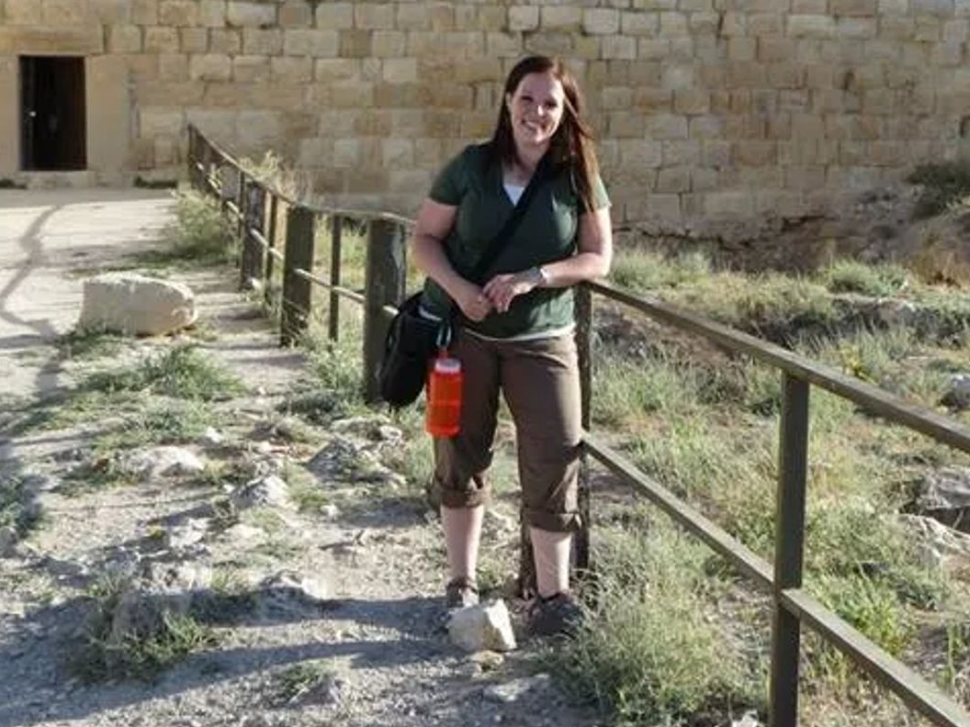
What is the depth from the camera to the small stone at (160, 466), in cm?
556.6
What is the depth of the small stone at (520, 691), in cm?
376.8
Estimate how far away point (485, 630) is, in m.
4.039
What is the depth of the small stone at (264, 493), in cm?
519.5
